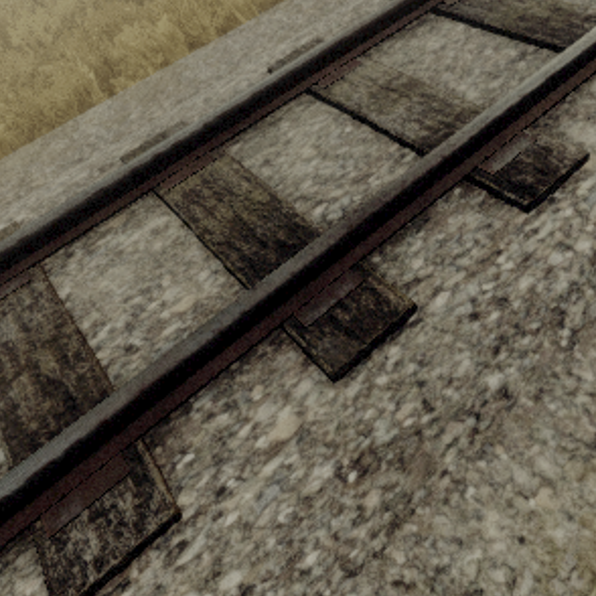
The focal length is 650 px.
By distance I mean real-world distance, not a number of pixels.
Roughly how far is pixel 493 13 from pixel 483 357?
108 inches

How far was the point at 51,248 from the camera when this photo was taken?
3998mm

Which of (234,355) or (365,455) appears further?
(234,355)

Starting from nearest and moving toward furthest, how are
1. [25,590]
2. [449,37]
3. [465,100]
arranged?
[25,590] < [465,100] < [449,37]

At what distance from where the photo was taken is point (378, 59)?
14.3 ft

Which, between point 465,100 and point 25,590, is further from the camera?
point 465,100

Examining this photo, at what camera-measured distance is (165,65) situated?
6.10 metres

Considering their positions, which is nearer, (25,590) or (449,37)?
(25,590)

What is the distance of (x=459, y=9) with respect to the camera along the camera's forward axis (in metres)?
4.34

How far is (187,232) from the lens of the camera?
3806mm

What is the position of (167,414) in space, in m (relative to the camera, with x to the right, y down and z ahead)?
(-0.52, 0.45, 2.96)

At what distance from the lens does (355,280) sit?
3.06 m

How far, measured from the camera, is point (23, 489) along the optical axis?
2802mm

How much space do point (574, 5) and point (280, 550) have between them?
3.68 metres

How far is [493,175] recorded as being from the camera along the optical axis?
3.18 meters

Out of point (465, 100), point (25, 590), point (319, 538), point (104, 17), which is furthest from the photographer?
point (104, 17)

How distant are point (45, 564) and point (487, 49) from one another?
11.8 feet

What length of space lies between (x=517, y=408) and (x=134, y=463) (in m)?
1.55

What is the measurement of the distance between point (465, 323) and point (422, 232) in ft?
1.94

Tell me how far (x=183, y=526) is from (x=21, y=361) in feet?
4.38

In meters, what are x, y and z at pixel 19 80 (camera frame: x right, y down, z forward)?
(-2.82, -2.28, 6.79)

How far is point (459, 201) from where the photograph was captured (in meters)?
3.24

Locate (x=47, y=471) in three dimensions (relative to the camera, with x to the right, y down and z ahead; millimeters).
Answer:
(-929, 622, 2819)
